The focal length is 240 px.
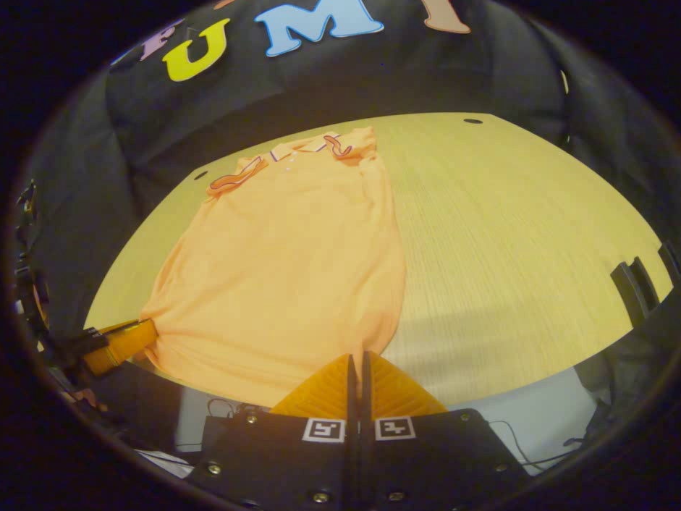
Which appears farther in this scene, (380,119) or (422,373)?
(380,119)

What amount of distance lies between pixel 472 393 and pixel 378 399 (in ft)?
0.242

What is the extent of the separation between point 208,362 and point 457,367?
199mm

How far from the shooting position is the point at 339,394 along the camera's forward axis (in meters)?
0.093

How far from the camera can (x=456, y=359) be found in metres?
0.126

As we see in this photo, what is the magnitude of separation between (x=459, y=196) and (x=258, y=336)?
268mm

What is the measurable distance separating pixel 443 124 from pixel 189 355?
2.273 feet

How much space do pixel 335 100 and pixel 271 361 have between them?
732mm

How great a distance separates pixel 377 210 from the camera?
250 mm

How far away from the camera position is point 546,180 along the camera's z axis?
0.226 metres

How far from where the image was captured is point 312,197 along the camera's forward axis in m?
0.304

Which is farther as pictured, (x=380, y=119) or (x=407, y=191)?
(x=380, y=119)

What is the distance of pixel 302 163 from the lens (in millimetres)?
412

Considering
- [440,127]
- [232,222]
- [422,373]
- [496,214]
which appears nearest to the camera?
[422,373]

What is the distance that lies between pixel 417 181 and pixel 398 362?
0.248 metres

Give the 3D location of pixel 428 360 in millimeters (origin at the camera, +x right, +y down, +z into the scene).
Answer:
(57, 79, 132)

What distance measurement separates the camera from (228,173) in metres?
0.519

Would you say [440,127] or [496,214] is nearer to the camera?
[496,214]

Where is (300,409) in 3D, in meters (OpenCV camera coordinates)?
(-0.019, 0.076, 0.079)

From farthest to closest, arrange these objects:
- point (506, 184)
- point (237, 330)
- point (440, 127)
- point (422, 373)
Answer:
point (440, 127) → point (506, 184) → point (237, 330) → point (422, 373)

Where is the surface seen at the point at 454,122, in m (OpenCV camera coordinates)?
(0.293, -0.404, 0.464)

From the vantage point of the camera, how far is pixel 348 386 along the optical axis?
0.101 meters

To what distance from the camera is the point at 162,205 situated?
53.8 centimetres
